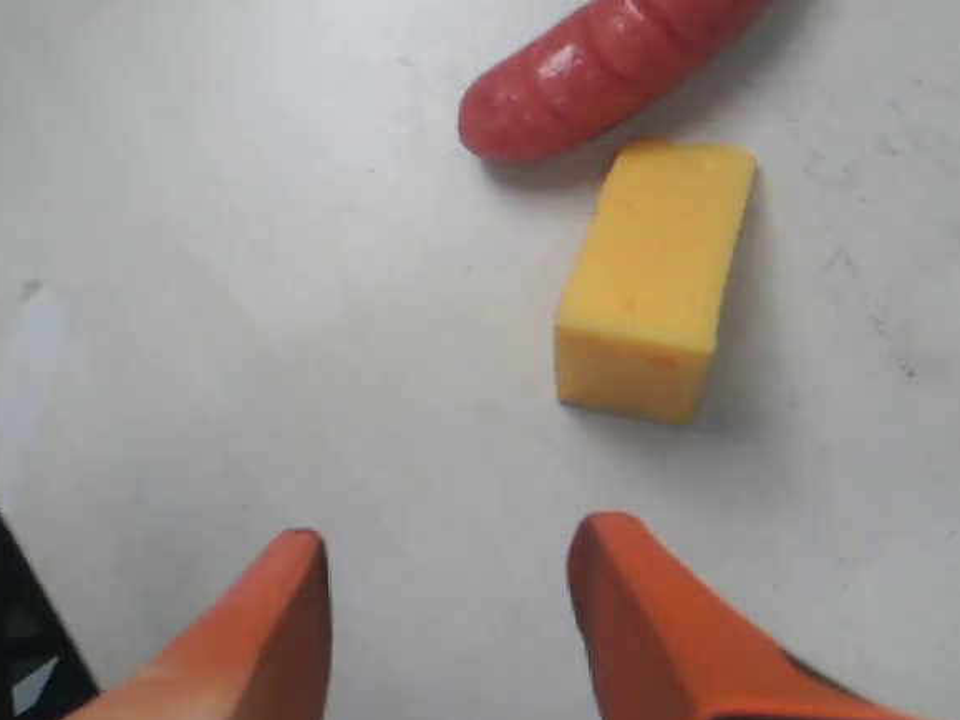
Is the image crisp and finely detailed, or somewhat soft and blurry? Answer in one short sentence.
The image is somewhat soft and blurry.
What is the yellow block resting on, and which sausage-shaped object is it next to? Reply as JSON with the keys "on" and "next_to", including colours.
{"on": "pale grey-white surface", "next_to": "red sausage-shaped object"}
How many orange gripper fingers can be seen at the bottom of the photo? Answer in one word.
Two
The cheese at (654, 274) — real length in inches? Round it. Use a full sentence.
Judging from the image, the cheese at (654, 274) is about 3 in long.
